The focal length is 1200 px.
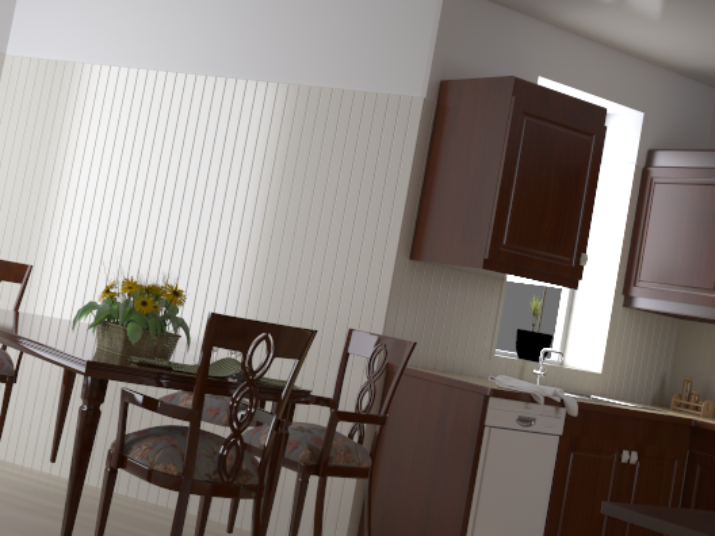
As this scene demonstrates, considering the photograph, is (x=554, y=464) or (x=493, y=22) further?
(x=493, y=22)

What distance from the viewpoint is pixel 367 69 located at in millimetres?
5206

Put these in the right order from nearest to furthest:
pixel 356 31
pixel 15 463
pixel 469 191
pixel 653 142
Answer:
1. pixel 469 191
2. pixel 356 31
3. pixel 15 463
4. pixel 653 142

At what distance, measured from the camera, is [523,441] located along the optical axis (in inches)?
188

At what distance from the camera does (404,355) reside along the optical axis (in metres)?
4.10

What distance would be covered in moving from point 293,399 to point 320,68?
222 cm

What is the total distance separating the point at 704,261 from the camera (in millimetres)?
5631

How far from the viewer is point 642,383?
6104 mm

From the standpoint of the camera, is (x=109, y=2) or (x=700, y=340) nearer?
(x=109, y=2)

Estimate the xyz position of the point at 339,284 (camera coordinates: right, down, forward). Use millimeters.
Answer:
(-81, 71, 5147)

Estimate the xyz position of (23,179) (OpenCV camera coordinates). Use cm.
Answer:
(-163, -43, 573)

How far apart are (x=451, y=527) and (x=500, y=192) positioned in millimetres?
1299

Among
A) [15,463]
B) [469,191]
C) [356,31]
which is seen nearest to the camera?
[469,191]

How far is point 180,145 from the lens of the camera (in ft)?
17.9

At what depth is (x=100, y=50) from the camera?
5.67m

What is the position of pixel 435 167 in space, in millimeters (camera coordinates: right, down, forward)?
(325, -427, 5089)

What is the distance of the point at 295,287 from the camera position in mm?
5211

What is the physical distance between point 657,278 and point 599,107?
1.08 metres

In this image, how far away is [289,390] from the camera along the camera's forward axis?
127 inches

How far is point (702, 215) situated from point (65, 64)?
309cm

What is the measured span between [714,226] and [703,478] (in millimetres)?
1127

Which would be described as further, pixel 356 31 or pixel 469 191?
pixel 356 31

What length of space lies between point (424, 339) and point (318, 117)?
1066 millimetres
